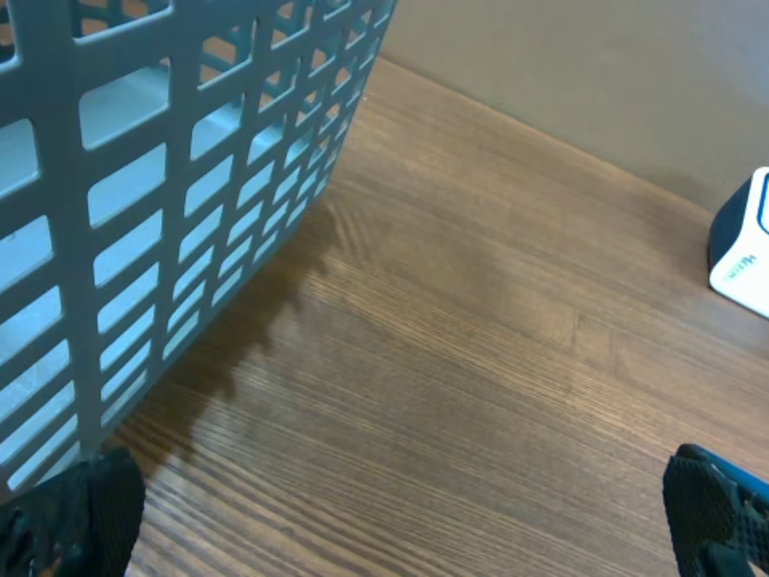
In a straight line, how far is the basket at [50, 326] from the fingertips? Answer: Approx. 9.6 cm
